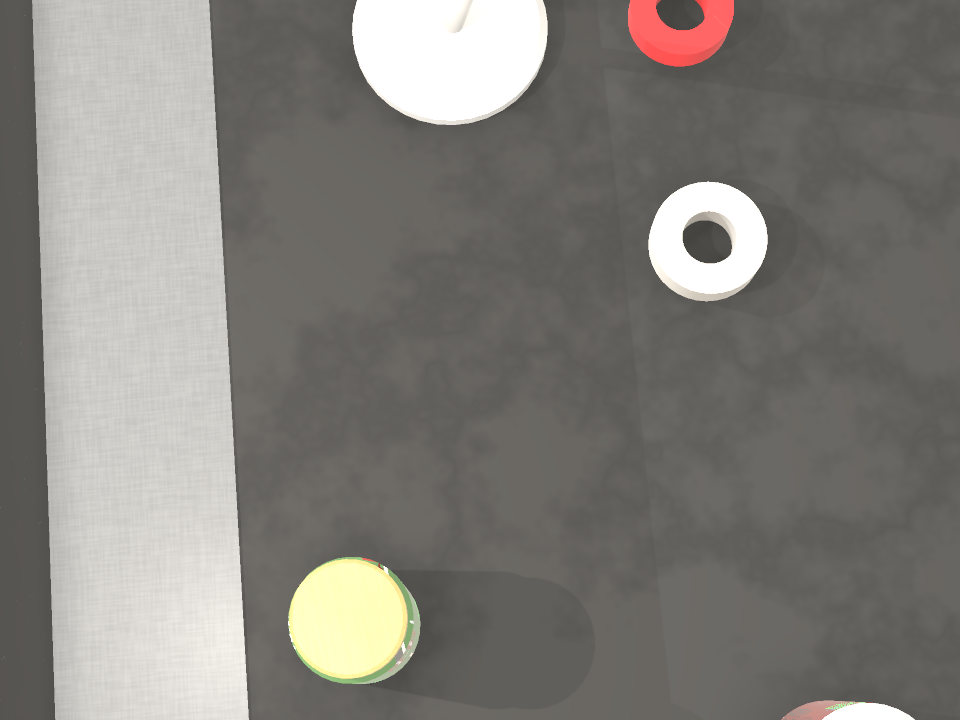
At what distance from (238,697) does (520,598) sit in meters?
0.826

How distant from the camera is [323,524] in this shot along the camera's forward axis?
0.935 m

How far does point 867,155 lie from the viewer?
3.209 feet

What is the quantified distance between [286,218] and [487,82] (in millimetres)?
146

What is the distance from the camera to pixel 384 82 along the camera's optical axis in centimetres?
96.9

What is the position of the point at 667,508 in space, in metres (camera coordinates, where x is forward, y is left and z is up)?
(0.936, -0.109, -0.086)

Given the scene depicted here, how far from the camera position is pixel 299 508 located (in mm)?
937

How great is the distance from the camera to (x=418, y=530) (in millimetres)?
934

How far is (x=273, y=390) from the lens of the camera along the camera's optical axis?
3.120 feet

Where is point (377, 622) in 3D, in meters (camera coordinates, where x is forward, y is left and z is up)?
(0.812, 0.052, -0.132)

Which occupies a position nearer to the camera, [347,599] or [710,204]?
[347,599]

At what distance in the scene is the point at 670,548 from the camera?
0.932 meters

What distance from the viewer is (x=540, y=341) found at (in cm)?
95.6

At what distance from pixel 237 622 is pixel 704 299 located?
88.6 cm

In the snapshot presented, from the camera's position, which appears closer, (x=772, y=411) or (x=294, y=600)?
(x=294, y=600)

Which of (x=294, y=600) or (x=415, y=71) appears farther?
(x=415, y=71)

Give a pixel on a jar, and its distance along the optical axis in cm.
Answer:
[353, 621], 81.3 cm

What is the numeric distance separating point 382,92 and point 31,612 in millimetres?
860
